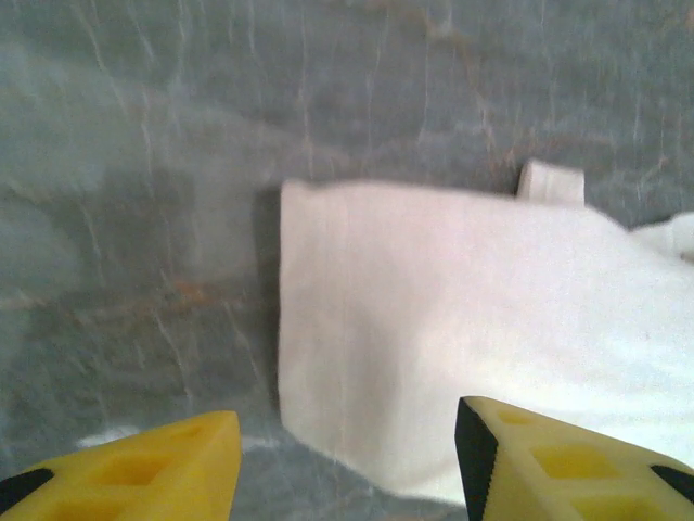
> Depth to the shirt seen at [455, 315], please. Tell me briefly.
The depth is 13.6 cm.
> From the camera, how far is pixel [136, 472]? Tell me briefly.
The depth is 7.3 cm.
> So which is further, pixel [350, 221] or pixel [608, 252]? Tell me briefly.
Farther: pixel [608, 252]
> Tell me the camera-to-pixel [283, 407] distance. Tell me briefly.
Somewhere near 13.0 cm.
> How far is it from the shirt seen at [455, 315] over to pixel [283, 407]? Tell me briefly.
6.1 cm or so.
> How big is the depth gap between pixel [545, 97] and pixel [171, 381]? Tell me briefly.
That's about 5.1 cm.
